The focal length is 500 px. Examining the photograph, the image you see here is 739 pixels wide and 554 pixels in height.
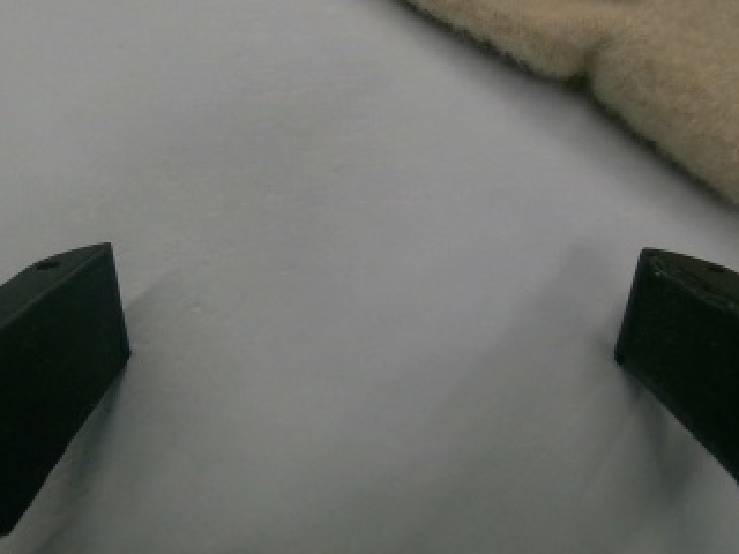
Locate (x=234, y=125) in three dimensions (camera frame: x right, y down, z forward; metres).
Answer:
(-0.032, -0.036, 0.116)

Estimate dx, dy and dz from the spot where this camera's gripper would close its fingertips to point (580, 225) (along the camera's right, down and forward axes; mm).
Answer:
(44, -14, 2)

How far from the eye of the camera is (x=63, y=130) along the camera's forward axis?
4.41 inches

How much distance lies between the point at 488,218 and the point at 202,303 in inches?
2.52

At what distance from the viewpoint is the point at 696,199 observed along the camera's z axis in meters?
0.120

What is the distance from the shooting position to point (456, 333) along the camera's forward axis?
10.1 centimetres

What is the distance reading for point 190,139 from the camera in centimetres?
11.4

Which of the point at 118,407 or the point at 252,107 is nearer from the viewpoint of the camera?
the point at 118,407

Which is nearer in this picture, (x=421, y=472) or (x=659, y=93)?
(x=421, y=472)

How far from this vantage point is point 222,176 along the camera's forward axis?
111 millimetres

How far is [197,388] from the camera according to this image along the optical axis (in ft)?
0.303

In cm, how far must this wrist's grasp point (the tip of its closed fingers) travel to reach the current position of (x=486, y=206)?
2.9

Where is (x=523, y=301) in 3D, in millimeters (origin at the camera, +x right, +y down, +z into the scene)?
(31, 5, 105)

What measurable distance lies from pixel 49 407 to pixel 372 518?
2.14 inches

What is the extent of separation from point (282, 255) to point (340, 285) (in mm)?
14

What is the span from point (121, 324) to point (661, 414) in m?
0.101

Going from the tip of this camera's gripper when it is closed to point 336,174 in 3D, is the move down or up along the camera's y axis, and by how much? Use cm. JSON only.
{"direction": "up", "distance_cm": 2.5}

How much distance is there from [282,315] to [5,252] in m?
0.060

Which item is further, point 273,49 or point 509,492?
point 273,49

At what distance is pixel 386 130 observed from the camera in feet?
0.393

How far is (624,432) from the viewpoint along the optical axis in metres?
0.097

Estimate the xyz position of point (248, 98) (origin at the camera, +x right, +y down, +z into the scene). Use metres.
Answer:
(-0.030, -0.044, 0.120)

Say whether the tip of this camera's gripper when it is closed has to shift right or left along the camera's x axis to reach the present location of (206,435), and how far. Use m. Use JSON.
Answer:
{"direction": "left", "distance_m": 0.033}

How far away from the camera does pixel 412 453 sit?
0.300 feet

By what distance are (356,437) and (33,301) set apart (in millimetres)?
57
